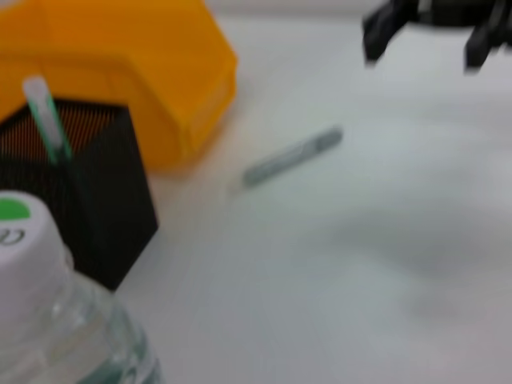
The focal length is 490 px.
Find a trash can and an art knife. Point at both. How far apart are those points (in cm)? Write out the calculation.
Trash can: pixel (120, 64), depth ≈ 36.5 cm
Art knife: pixel (293, 156), depth ≈ 42.9 cm
Gap across the image ≈ 14.8 cm
Depth gap = 42.9 - 36.5 = 6.4 cm
Distance = sqrt(gap across the image^2 + depth gap^2) = sqrt(14.8^2 + 6.4^2) = 16.1 cm
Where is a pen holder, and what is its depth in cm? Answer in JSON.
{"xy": [88, 183], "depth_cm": 28.3}
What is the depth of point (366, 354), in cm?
28.1
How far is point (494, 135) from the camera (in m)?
0.455
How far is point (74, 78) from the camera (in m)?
0.390
